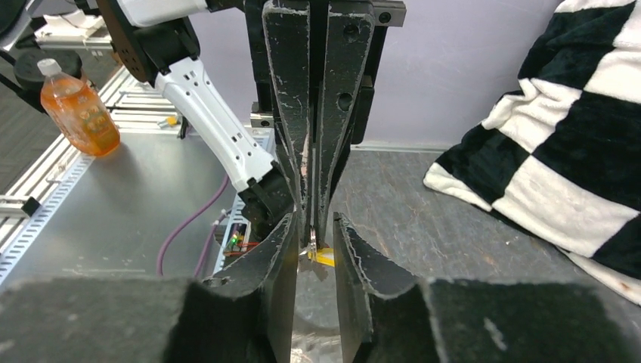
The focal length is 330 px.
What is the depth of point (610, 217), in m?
0.484
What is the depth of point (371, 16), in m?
0.146
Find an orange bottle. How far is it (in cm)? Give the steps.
Position in the image: (72, 103)
Endpoints: (54, 121), (94, 91)
Apparent size = √((94 − 54)² + (121 − 91)²) = 50 px
Real size ≈ 9.8 cm
Depth = focal length × real size / apparent size = 330 × 9.8 / 50 = 64.7 cm
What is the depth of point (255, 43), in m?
0.167
